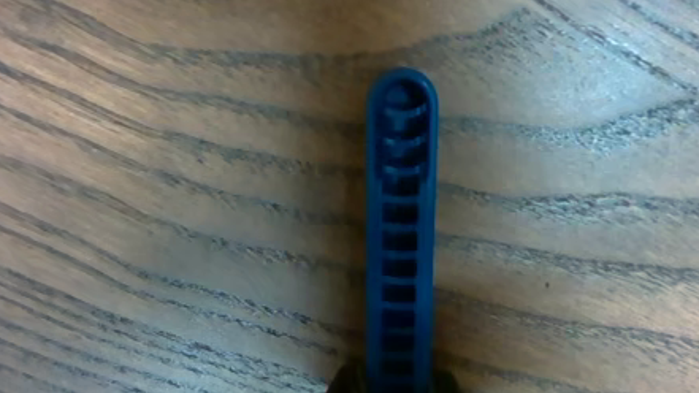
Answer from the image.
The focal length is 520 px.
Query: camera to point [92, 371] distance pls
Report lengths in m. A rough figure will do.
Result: That's 0.10 metres.
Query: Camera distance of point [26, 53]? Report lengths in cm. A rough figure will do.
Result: Approximately 9 centimetres.
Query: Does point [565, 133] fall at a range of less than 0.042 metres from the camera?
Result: No
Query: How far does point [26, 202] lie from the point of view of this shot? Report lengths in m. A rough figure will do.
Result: Maybe 0.10 metres.
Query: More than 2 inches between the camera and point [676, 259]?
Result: Yes
